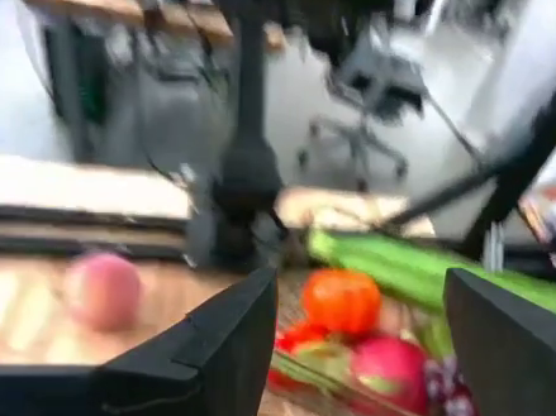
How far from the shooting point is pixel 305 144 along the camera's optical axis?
2534 mm

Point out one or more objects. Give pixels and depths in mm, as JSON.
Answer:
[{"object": "peach", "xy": [101, 290], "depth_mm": 449}, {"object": "orange-red pumpkin", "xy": [340, 299], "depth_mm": 406}]

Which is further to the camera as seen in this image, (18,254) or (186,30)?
(186,30)

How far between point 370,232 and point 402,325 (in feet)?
0.441

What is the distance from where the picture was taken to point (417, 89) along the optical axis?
195.6 cm

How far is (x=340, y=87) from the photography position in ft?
6.855

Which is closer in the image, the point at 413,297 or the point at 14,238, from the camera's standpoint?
the point at 413,297

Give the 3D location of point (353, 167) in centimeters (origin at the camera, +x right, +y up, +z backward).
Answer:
(46.2, 24.4, -244.5)

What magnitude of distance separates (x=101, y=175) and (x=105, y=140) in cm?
151.4

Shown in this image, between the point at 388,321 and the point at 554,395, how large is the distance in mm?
378

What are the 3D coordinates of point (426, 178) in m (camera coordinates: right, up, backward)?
(0.938, 0.185, -2.502)

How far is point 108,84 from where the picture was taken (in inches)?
87.79

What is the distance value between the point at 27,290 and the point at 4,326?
0.159 feet

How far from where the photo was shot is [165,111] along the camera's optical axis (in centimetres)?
235.0

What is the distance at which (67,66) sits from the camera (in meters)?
1.483

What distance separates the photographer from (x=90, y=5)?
51.27 inches

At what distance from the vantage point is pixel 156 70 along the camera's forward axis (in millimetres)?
2487

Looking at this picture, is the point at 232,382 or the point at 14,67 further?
the point at 14,67
